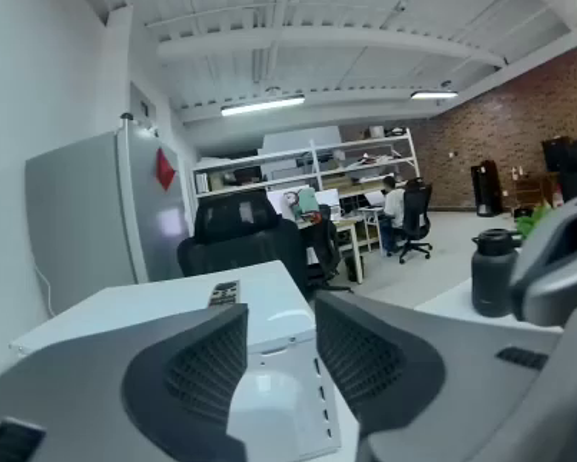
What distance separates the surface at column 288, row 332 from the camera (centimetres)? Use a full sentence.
In camera coordinates, the surface at column 288, row 332 has a depth of 22.5cm.
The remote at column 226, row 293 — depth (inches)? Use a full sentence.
In this image, the depth of the remote at column 226, row 293 is roughly 13.9in.
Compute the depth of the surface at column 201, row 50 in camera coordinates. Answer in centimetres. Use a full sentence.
Measured from the camera, the surface at column 201, row 50 is 155.5cm away.
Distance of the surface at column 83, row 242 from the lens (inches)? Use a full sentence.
From where the picture was taken, the surface at column 83, row 242 is about 22.6in away.
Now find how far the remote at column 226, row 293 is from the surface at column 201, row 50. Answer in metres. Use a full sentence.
distance from the surface at column 201, row 50 to the remote at column 226, row 293 is roughly 2.339m
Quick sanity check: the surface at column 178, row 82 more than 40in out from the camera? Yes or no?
yes
